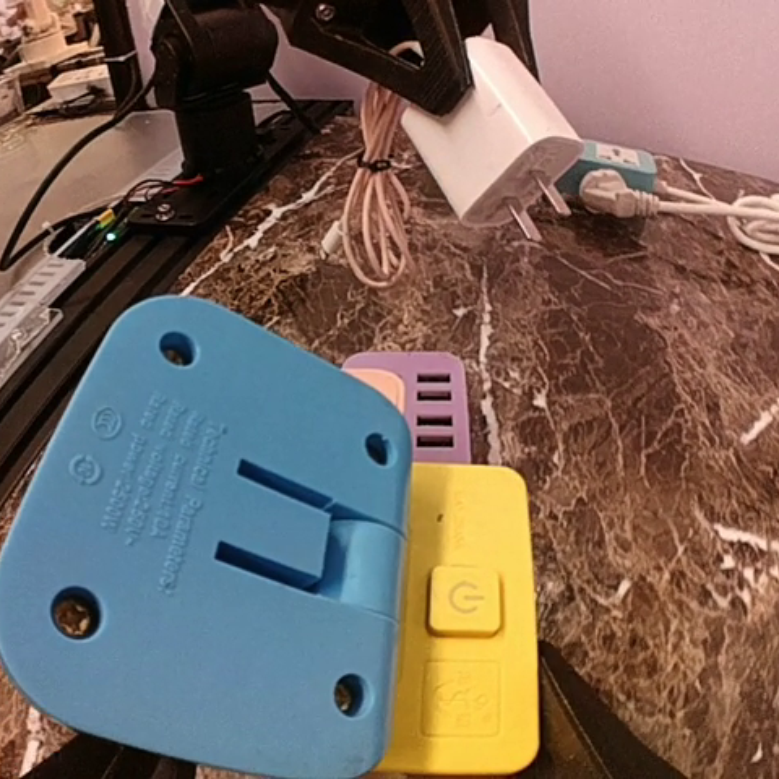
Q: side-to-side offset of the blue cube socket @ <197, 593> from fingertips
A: Left by 19mm.
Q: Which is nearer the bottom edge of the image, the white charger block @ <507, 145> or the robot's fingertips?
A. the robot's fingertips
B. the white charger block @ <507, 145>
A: A.
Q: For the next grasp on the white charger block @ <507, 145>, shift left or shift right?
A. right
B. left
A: A.
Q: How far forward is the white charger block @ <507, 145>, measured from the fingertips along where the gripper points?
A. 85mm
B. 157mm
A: A.
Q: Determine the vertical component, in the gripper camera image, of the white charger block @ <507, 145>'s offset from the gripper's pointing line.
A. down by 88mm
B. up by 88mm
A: B.
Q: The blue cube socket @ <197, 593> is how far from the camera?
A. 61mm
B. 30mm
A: A.
